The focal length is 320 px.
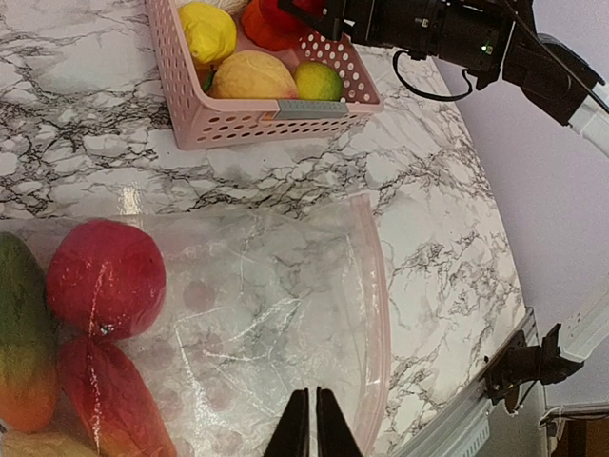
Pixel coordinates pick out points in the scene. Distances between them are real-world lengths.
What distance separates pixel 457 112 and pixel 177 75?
0.65 meters

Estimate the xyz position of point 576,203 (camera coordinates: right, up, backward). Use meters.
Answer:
(0.567, 0.068, -0.522)

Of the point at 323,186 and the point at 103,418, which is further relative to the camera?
the point at 323,186

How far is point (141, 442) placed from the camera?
0.486 feet

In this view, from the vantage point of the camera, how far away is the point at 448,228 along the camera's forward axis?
48.0 cm

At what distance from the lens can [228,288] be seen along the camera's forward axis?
0.846 ft

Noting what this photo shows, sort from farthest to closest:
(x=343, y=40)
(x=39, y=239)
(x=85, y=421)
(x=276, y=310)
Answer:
(x=343, y=40) > (x=276, y=310) > (x=39, y=239) > (x=85, y=421)

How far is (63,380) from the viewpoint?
0.453ft

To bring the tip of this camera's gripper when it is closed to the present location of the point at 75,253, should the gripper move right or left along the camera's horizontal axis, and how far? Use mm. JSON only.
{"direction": "left", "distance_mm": 128}

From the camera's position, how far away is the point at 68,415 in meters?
0.13

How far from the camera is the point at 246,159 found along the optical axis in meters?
0.30

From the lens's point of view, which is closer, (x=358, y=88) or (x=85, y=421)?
(x=85, y=421)

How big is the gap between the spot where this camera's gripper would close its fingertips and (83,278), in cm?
13.1

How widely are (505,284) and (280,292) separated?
1.672 feet

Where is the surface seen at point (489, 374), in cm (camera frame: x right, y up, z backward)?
(29.4, -22.8, -43.8)

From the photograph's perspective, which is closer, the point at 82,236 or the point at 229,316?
the point at 82,236

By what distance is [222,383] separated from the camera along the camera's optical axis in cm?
23.0

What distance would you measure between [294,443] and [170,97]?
0.28 meters

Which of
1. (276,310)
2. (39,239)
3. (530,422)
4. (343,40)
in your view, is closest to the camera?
(39,239)

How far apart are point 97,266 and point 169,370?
108mm

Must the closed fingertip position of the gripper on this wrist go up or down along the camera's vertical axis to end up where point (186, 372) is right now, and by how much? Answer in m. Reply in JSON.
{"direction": "down", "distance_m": 0.052}

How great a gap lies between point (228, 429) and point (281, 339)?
3.59 inches

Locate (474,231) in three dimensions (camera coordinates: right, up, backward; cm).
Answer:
(29.8, 0.6, -53.4)

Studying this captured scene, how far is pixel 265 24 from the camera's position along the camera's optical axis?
314 mm

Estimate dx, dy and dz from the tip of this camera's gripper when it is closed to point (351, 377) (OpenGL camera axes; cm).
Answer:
(4.0, -8.9, -20.7)

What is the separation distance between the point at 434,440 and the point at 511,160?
60.9 cm

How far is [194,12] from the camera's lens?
0.23 meters
